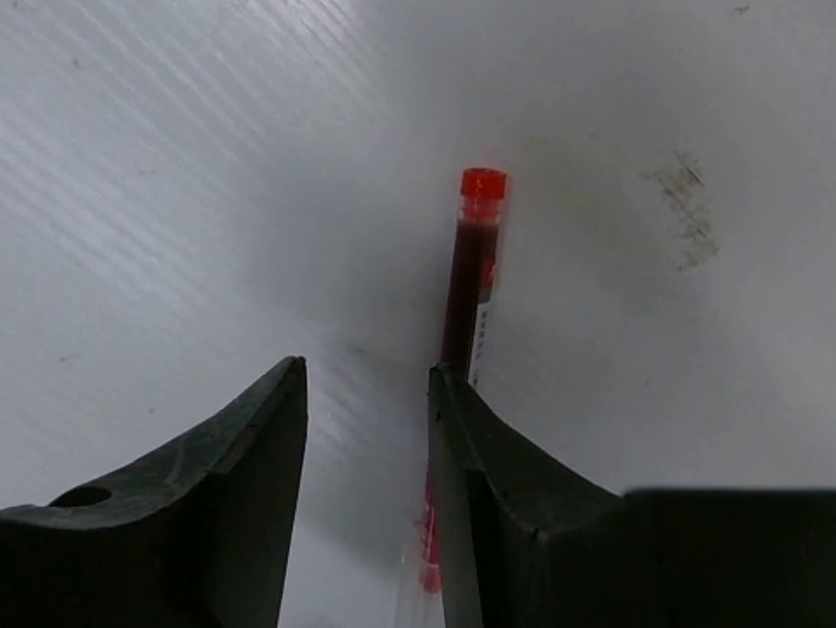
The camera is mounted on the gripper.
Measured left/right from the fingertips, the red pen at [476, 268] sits 2.4 cm right.
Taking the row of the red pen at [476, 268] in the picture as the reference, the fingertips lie below it.
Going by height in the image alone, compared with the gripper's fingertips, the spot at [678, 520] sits lower.
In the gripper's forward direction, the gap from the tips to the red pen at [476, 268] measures 2.0 cm.
